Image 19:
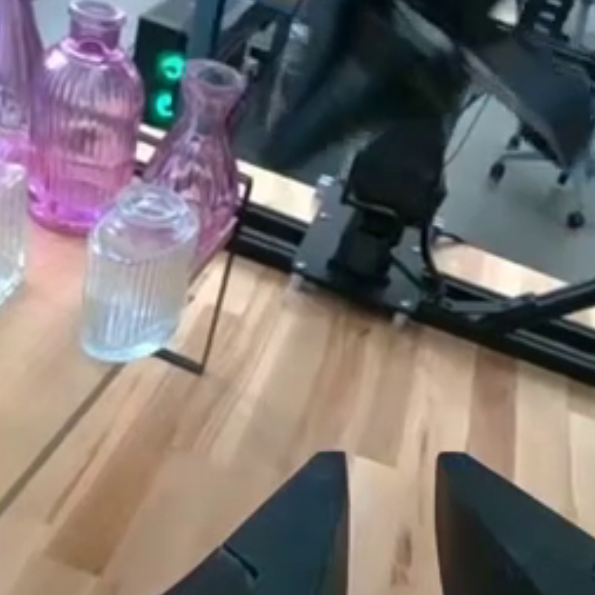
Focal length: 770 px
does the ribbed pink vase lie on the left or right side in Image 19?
Left
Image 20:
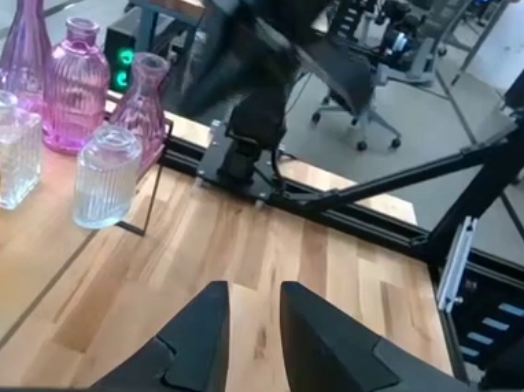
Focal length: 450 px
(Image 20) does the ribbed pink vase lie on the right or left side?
Left
